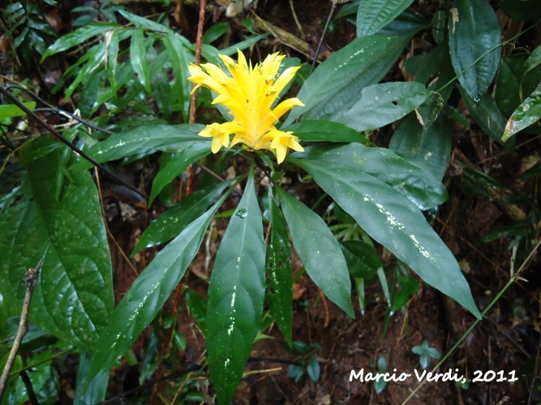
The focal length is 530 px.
how far the green leaf @ [237, 295] from point [45, 144]
(in cm) 30.3 cm.
What's the range from the camera to the narrow lance-shaped leaf @ [148, 294] in cm? 39.0 cm.
What's the range from the camera to the green leaf @ [237, 295] in cm? 37.6 cm.
how far apart point [259, 108] and the narrow lance-shaped leaf @ [148, 294]
(in cm) 16.3 cm.
